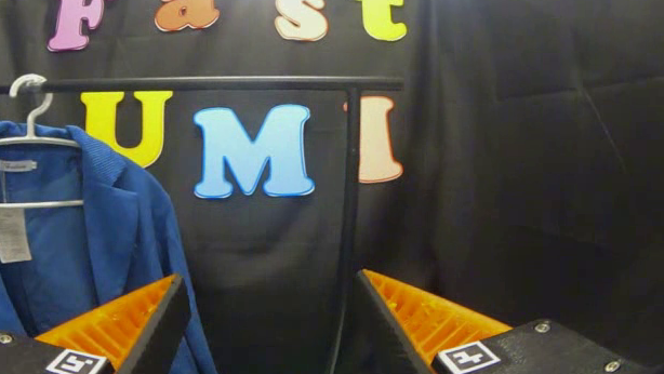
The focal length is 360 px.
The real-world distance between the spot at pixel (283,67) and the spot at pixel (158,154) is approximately 50.9 cm.
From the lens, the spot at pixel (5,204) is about 29.2 cm away.
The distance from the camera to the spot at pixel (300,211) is 104.4 cm.
